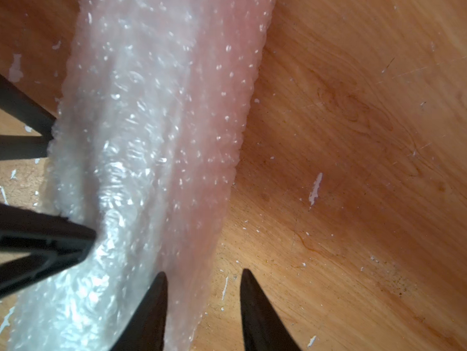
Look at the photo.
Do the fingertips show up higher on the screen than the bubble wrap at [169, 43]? No.
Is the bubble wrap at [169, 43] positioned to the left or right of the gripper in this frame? Left.
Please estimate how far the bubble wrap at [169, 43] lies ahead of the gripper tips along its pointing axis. 4.0 cm.
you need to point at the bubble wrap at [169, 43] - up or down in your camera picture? Up.
